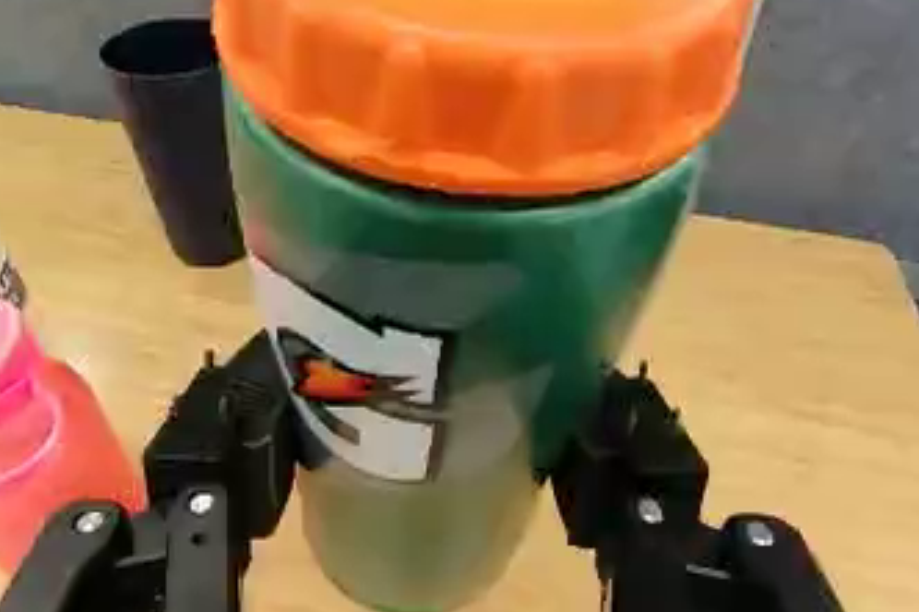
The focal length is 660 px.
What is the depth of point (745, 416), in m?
0.420
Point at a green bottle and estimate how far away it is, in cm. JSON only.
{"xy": [483, 15], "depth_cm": 6.2}
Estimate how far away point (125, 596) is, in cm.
11.5
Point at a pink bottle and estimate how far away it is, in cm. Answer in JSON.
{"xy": [15, 436], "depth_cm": 24.4}
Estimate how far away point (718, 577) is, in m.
0.117
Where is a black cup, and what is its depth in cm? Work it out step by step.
Location: (173, 162)
Endpoints: (149, 21), (210, 265)
Apparent span = sqrt((210 - 149)^2 + (265 - 21)^2) = 252 px
Actual span: about 18.0 cm
Distance from the camera = focal length * actual span / apparent span = 660 * 18.0 / 252 = 47.1 cm
